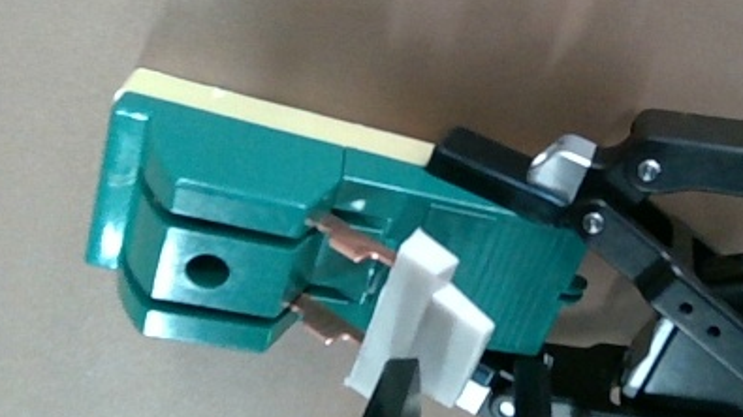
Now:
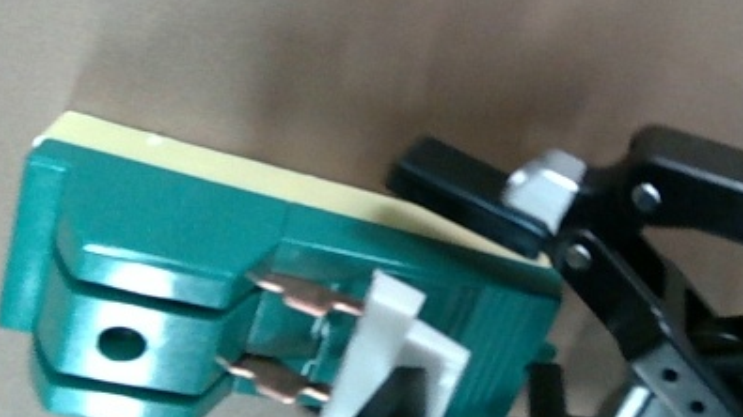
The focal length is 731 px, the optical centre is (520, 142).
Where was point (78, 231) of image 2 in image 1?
[164, 171]
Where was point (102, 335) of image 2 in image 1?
[191, 263]
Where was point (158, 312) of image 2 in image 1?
[241, 242]
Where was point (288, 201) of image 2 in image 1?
[343, 146]
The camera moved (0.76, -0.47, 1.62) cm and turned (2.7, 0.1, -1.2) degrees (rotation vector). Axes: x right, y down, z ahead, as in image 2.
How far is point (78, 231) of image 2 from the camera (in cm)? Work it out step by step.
In image 1: (164, 171)
Lens distortion: small
With the camera's turn undone = (164, 171) rotated by (-2.7, -0.1, 1.2) degrees = (161, 198)
Shift in x = 161 − 78 = 83 px
Pixels from centre = 161 − 520 = -359 px
Depth = (focal length × move right − pixels from centre × move ahead) ÷ shift = (731 × 0.76 − (-359) × 1.62) ÷ 83 = (555.56 − (-581.58)) ÷ 83 = 1137.14 ÷ 83 = 13.7 cm
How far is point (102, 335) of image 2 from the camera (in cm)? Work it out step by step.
In image 1: (191, 263)
Lens distortion: small
With the camera's turn undone = (191, 263) rotated by (-2.7, -0.1, 1.2) degrees = (184, 292)
Shift in x = 184 − 102 = 82 px
Pixels from centre = 184 − 520 = -336 px
Depth = (focal length × move right − pixels from centre × move ahead) ÷ shift = (731 × 0.76 − (-336) × 1.62) ÷ 82 = (555.56 − (-544.32)) ÷ 82 = 1099.88 ÷ 82 = 13.4 cm
